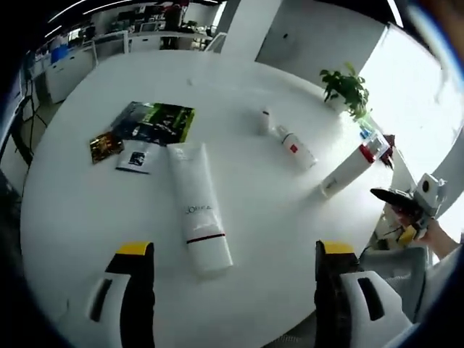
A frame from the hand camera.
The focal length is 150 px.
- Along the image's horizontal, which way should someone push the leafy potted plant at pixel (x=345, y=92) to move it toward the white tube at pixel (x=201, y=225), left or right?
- Left
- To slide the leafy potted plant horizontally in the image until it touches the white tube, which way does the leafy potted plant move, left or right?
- Left
